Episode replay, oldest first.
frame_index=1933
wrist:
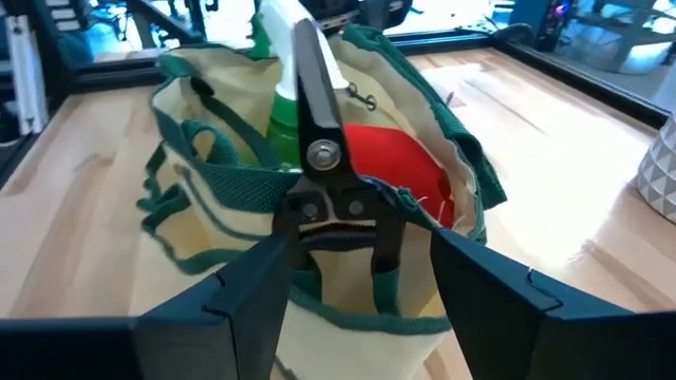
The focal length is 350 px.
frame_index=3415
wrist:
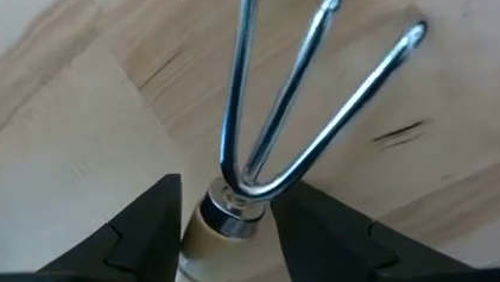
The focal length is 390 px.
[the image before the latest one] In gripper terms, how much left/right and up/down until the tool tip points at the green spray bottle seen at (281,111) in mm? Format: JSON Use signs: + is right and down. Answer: {"right_mm": -44, "down_mm": -25}
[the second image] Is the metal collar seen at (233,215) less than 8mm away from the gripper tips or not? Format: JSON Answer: {"value": false}
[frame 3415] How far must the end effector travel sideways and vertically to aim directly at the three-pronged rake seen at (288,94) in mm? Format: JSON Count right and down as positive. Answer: {"right_mm": 10, "down_mm": -30}
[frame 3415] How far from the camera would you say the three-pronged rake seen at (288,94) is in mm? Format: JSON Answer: {"value_mm": 93}
